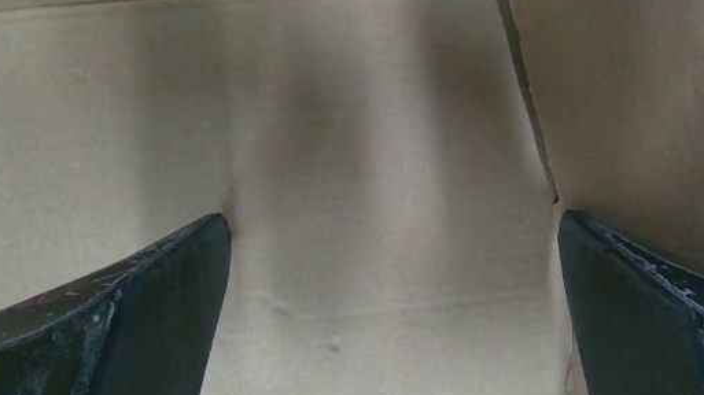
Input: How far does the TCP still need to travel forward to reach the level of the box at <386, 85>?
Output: 0.028 m
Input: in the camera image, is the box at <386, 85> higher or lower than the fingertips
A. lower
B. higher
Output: B.
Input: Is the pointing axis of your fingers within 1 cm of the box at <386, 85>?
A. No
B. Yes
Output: A.
